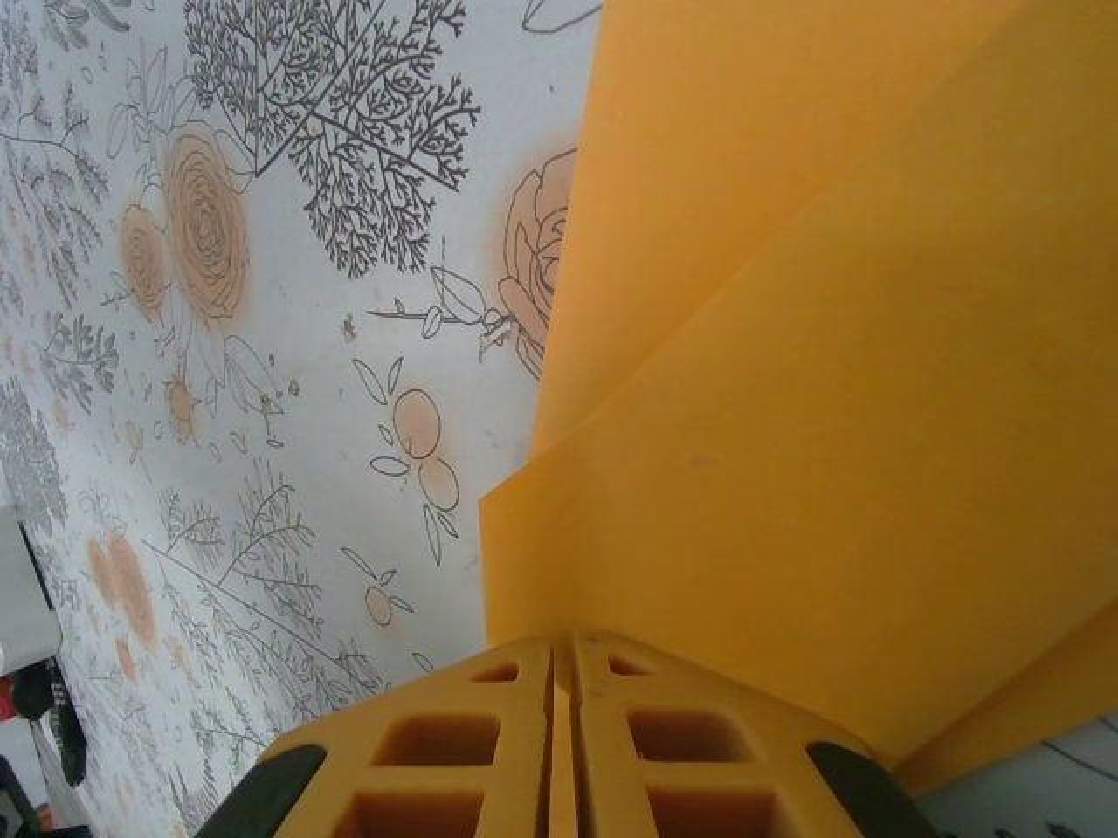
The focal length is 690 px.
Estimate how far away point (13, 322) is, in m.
0.297
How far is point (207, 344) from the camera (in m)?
0.159
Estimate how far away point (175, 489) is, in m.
0.196
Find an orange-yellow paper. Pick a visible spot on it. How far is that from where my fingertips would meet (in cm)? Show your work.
Where the fingertips would meet: pixel (565, 668), depth ≈ 9.4 cm
Orange-yellow paper: pixel (841, 498), depth ≈ 6.2 cm
Ahead = object depth - fingertip depth = 6.2 - 9.4 = -3.2 cm
Right of the fingertips ≈ 2.5 cm
Down from the fingertips ≈ -2.7 cm
Straight-line distance = sqrt(ahead^2 + right^2 + down^2) = sqrt((-3.2)^2 + 2.5^2 + (-2.7)^2) = 4.9 cm
